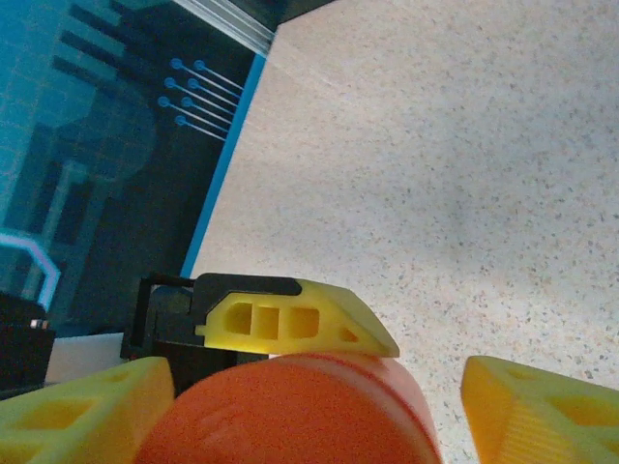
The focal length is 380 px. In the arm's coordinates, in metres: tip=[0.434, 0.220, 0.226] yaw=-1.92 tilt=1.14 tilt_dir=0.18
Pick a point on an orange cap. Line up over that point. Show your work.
Orange cap: pixel (297, 408)
Going straight down, the gripper lands at: (583, 397)
Error right in the picture ≈ 0.026 m, ignoring height (the point only appears left of the landing spot because of the viewpoint)
Error up in the picture ≈ -0.008 m
Picture right, in the arm's axes = (cos(yaw), sin(yaw)) = (cos(-1.92), sin(-1.92)) = (-0.342, -0.940)
Picture up, in the arm's axes = (-sin(yaw), cos(yaw)) = (0.940, -0.342)
Move = error right × picture right + error up × picture up = 0.026 × (-0.342, -0.940) + (-0.008) × (0.940, -0.342) = (-0.016, -0.022) m
New position = tip + move = (0.434, 0.220) + (-0.016, -0.022) = (0.418, 0.198) m
Length of the move = √((-0.016)² + (-0.022)²) = 0.027 m
Lined up to begin with (within 0.02 m)? 0.027 ≥ 0.02, so no
